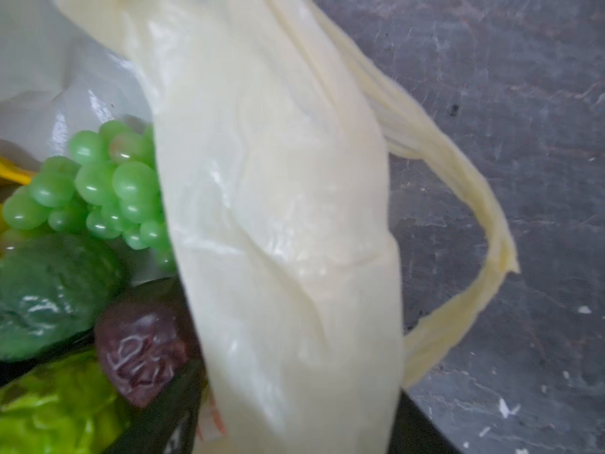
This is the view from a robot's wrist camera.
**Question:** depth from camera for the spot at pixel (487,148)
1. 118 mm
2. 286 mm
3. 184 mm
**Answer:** 3. 184 mm

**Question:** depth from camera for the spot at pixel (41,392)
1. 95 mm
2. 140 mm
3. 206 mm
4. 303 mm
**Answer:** 1. 95 mm

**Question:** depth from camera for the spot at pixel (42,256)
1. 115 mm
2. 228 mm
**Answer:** 1. 115 mm

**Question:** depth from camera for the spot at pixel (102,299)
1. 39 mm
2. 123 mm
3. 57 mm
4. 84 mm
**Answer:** 2. 123 mm

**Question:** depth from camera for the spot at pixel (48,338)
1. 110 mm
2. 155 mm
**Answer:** 1. 110 mm

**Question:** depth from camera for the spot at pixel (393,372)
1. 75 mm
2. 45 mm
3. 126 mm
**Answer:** 1. 75 mm

